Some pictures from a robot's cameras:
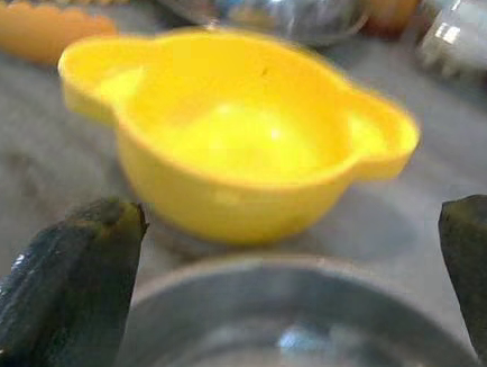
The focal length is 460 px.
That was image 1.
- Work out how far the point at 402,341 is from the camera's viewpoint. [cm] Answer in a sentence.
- The camera sees the point at 402,341 at a depth of 14.7 centimetres.
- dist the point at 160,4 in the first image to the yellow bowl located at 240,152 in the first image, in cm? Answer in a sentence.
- distance from the point at 160,4 in the first image to the yellow bowl located at 240,152 in the first image is roughly 18.1 centimetres
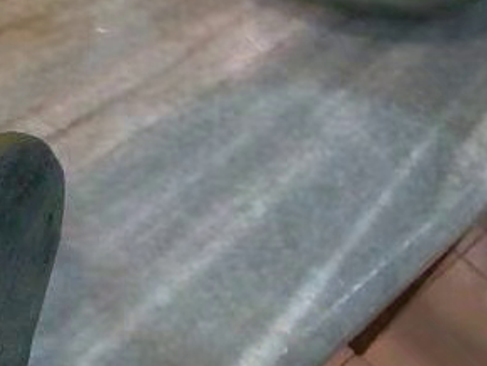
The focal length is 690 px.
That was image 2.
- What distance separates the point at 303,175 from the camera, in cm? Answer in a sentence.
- The estimated depth of the point at 303,175 from the camera is 17.7 centimetres.
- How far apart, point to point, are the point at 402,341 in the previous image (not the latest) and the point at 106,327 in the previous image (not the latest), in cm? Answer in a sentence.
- As the crow flies, the point at 402,341 in the previous image (not the latest) to the point at 106,327 in the previous image (not the latest) is 10.6 centimetres.
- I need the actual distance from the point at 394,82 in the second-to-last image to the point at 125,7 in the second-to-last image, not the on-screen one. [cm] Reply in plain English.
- Straight-line distance, the point at 394,82 in the second-to-last image to the point at 125,7 in the second-to-last image: 20.0 centimetres.
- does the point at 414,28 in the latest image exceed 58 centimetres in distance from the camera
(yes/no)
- No
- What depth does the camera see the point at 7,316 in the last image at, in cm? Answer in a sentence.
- Relative to the camera, the point at 7,316 in the last image sits at a depth of 7.7 centimetres.
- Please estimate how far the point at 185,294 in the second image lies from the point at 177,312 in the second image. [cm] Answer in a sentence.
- A string stretched from the point at 185,294 in the second image to the point at 177,312 in the second image would measure 0.5 centimetres.
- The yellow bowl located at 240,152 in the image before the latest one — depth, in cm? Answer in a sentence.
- The z-distance from the camera to the yellow bowl located at 240,152 in the image before the latest one is 21.6 centimetres.
